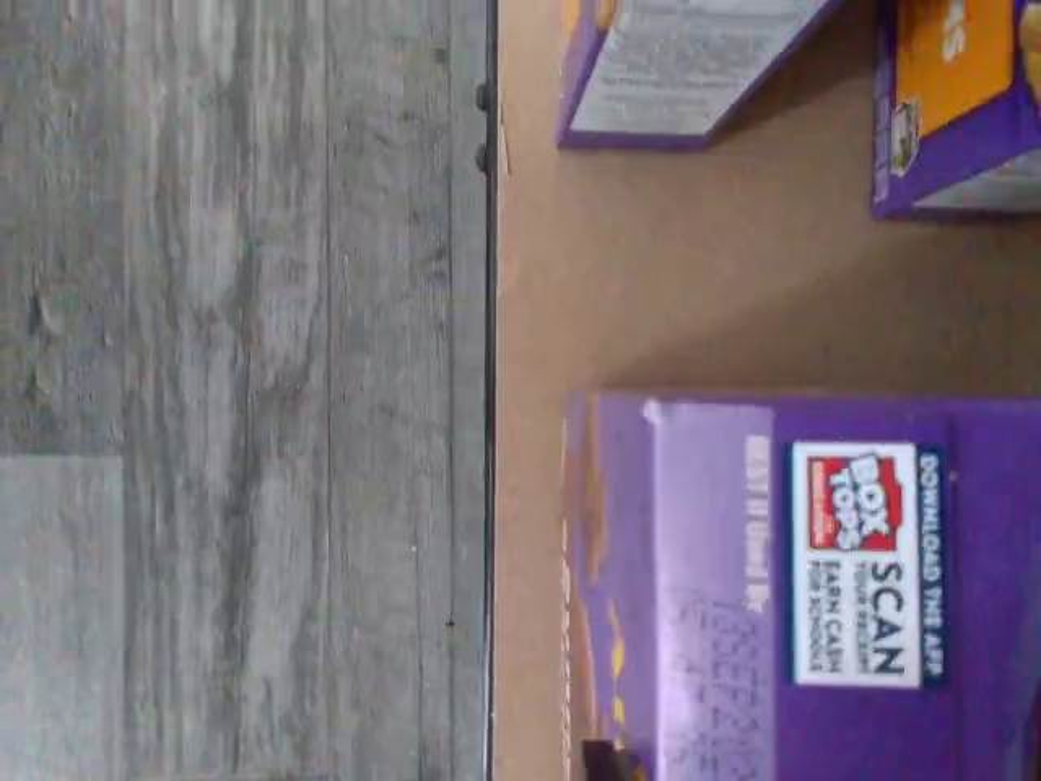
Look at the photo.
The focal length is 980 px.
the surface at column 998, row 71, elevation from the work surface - 8 centimeters
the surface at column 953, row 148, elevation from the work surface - 5 centimeters
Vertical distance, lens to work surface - 32 centimeters
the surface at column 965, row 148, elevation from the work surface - 6 centimeters
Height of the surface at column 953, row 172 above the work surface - 5 centimeters
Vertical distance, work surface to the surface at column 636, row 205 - 0 centimeters
